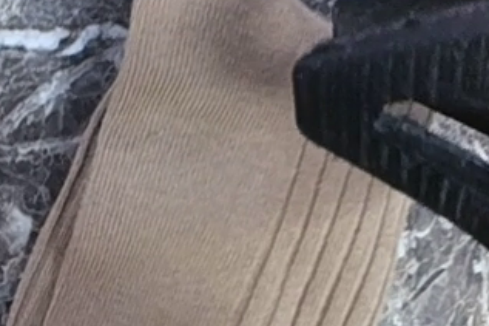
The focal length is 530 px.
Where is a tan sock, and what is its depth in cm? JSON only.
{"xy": [193, 314], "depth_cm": 12.2}
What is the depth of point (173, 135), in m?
0.115
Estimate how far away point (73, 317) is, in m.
0.113
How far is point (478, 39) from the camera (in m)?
0.064
